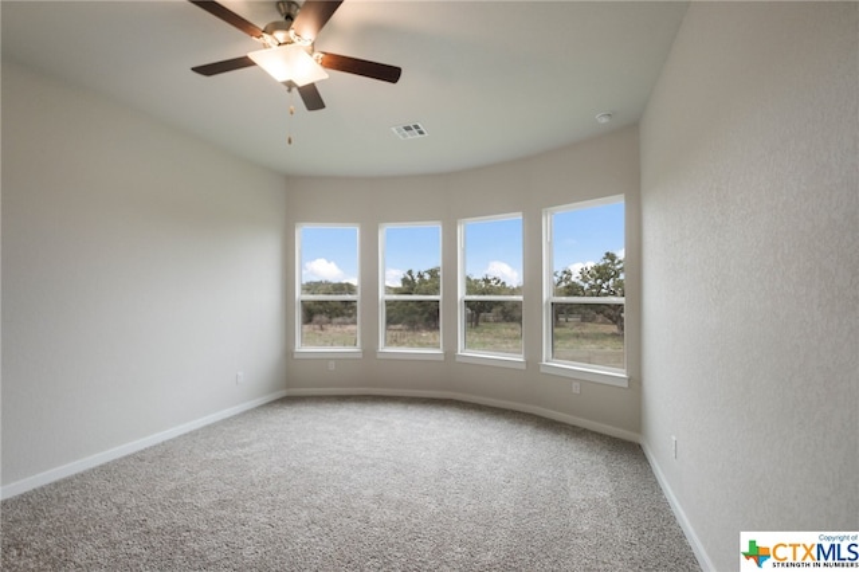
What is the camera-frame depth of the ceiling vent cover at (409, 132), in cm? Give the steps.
Opposite edges: (395, 133), (424, 129)
Physical size across the line of sight ~ 27.5 cm
Size in pixels = sqrt((424 - 395)**2 + (133 - 129)**2) = 29 px
Focal length ~ 410 px
Depth = focal length * physical size / size in pixels = 410 * 27.5 / 29 = 388.8 cm
